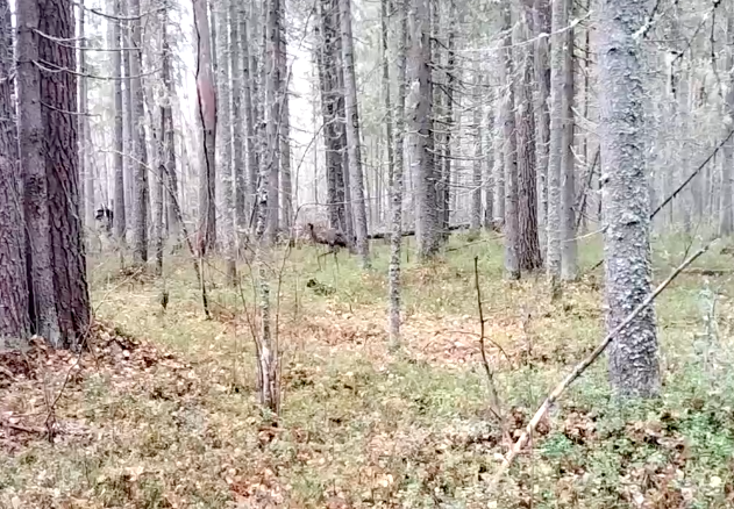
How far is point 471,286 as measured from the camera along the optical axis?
11.1m

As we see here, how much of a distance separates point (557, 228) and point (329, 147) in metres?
8.28

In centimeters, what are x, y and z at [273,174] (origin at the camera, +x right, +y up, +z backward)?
(-213, 182, -1572)

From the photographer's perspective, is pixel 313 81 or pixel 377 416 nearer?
pixel 377 416

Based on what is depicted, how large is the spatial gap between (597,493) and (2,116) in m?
6.34

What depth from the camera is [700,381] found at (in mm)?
4730

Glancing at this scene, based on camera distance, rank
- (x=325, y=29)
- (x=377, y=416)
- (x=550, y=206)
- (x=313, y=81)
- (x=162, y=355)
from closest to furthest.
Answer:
(x=377, y=416) < (x=162, y=355) < (x=550, y=206) < (x=325, y=29) < (x=313, y=81)

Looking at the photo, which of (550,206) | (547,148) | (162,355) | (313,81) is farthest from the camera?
(313,81)

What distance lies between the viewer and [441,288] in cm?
1099

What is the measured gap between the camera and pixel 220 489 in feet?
13.6

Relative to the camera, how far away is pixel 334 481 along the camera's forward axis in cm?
419

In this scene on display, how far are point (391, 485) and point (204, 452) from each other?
4.67 feet

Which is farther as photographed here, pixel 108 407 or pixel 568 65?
pixel 568 65

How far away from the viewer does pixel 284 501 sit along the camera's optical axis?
3990mm

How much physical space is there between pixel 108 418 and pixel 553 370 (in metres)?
3.84

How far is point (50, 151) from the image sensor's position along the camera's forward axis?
23.1 ft

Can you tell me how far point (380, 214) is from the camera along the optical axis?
28.1m

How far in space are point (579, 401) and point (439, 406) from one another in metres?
1.10

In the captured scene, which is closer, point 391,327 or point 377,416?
point 377,416

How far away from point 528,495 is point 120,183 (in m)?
15.7

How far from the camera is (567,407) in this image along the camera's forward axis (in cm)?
507

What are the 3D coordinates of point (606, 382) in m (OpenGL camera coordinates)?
(1.88, -1.01, -5.42)

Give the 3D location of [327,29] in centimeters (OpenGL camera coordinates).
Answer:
(-100, 567, -1728)
